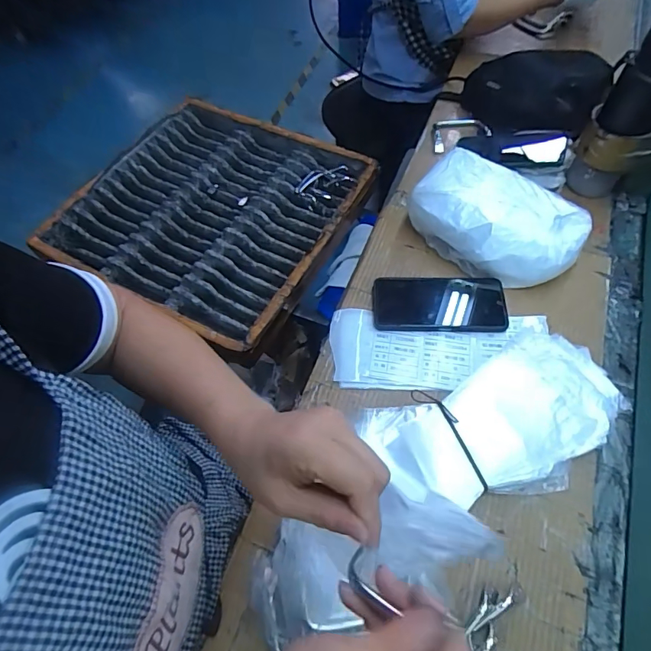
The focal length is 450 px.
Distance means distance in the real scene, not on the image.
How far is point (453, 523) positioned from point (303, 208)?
776 millimetres

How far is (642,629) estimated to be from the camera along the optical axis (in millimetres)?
519

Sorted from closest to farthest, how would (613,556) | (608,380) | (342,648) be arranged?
(342,648) → (613,556) → (608,380)

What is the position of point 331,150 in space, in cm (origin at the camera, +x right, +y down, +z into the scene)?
(1.3, -40.6, 103.4)

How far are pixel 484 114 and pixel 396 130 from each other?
34.4 cm

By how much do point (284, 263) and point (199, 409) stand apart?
595 millimetres

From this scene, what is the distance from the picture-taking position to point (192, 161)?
1059 millimetres

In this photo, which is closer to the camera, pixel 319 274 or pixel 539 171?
pixel 539 171

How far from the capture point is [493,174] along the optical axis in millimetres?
595

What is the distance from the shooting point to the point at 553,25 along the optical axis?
918mm

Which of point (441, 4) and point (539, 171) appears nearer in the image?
point (539, 171)

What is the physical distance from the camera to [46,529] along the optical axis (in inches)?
9.10

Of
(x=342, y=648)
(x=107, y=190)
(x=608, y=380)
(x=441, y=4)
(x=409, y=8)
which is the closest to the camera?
(x=342, y=648)

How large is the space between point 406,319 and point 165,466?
33.6 centimetres

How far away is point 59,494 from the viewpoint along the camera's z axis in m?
0.241

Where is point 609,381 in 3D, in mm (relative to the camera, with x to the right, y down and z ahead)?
(324, 64, 511)

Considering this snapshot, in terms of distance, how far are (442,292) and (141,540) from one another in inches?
17.13

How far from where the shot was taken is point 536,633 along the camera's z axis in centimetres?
40.1

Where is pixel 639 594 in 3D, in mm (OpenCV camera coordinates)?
(376, 321, 535)

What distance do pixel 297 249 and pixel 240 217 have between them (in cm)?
14.0

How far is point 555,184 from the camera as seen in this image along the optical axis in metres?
0.676

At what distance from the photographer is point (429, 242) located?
2.052 feet
